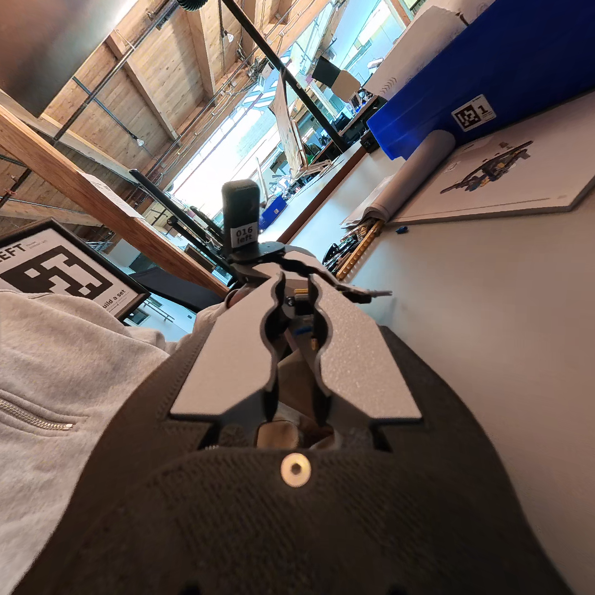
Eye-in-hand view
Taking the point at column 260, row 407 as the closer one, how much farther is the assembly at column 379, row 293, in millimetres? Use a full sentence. How much farther the assembly at column 379, row 293 is than the point at column 260, row 407 from the camera: 139 mm.
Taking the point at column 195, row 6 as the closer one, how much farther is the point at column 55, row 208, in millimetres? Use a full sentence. How much farther the point at column 55, row 208 is than the point at column 195, row 6 from the camera: 2678 mm.
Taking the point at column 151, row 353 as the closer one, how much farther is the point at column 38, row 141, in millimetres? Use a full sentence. How much farther the point at column 38, row 141 is than the point at column 151, row 353 from the camera: 1279 mm.
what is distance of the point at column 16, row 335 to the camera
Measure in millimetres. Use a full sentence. The camera is separated from the point at column 16, row 335 by 251 mm.
